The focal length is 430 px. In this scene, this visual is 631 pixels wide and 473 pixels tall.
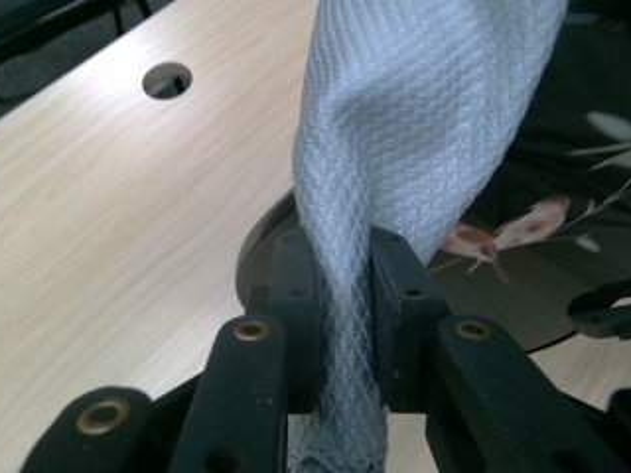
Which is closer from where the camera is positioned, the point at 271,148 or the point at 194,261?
the point at 194,261

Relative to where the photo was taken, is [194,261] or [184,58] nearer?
[194,261]

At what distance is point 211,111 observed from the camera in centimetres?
40.1

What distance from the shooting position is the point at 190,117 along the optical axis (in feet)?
1.306

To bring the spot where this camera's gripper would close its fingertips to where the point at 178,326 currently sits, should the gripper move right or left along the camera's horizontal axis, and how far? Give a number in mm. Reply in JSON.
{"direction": "left", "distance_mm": 108}

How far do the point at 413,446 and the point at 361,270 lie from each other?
0.245 m

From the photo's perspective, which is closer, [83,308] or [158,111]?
[83,308]

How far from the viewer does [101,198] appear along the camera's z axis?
1.183 ft

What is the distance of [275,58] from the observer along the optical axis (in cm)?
43.1

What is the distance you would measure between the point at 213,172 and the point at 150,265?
0.097m

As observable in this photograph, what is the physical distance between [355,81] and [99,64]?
42.6 centimetres

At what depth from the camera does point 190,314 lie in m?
0.323

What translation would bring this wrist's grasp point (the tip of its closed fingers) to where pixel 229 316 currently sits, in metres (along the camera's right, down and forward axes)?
(-0.070, 0.053, 0.209)

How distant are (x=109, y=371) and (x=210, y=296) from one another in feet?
0.293

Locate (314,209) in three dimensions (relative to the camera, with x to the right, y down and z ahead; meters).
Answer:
(0.000, -0.006, 0.093)

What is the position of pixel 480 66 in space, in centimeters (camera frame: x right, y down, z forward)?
(3.7, -3.9, 9.8)

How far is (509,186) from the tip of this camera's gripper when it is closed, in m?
0.081

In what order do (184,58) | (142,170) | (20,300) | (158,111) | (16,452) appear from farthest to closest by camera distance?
(184,58) → (158,111) → (142,170) → (20,300) → (16,452)

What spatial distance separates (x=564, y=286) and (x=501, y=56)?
0.154 m

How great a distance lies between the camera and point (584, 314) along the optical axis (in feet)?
0.762

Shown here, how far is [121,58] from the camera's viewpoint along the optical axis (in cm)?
42.7

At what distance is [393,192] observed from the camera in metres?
0.109

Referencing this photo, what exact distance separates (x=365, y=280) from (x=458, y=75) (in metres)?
0.051

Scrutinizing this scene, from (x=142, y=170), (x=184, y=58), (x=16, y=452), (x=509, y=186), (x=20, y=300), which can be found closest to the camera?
(x=509, y=186)

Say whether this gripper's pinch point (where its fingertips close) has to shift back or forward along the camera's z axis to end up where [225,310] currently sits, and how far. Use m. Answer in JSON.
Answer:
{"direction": "forward", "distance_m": 0.211}

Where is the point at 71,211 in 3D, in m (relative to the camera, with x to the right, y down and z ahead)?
(-0.208, -0.021, 0.355)

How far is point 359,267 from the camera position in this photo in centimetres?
9.2
